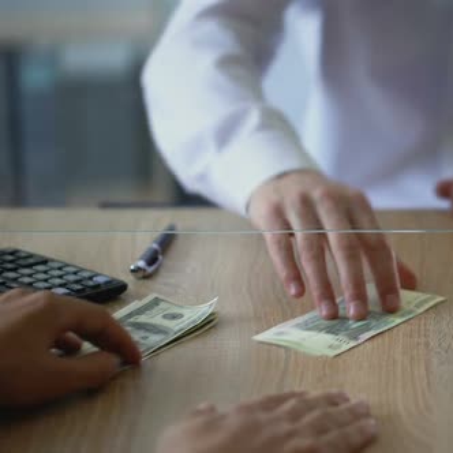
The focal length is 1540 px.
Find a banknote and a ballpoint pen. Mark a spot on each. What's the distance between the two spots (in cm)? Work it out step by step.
Banknote: at (344, 328), depth ~ 119.9 cm
Ballpoint pen: at (153, 254), depth ~ 134.4 cm
Offset across the image ~ 18.0 cm
Depth offset = 134.4 - 119.9 = 14.5 cm
Straight-line distance = sqrt(offset across the image**2 + depth offset**2) = sqrt(18.0**2 + 14.5**2) = 23.1 cm
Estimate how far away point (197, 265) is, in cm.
133.6
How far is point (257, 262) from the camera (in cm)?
134.5
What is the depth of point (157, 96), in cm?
166.6
